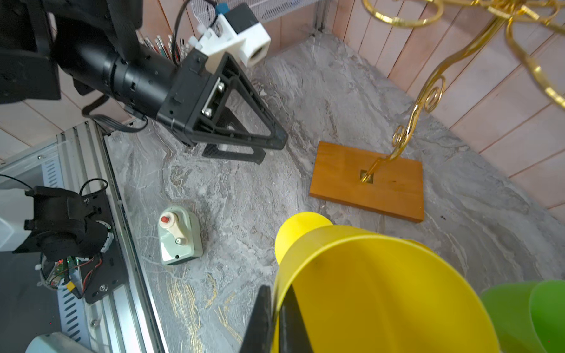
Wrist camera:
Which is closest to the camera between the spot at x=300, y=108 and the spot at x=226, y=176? the spot at x=226, y=176
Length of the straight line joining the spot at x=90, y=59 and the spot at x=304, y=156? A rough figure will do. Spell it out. three hundred eighty-four millimetres
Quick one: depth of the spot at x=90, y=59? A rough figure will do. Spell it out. one hundred sixty-seven millimetres
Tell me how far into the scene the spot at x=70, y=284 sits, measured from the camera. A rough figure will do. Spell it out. three hundred sixty-one millimetres
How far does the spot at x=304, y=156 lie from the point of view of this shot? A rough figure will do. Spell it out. four hundred eighty-eight millimetres
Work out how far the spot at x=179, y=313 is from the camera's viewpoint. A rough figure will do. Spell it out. three hundred fifty-seven millimetres
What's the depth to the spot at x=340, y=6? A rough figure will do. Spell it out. six hundred forty-three millimetres
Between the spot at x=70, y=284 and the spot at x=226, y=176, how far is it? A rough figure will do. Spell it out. three hundred thirty millimetres
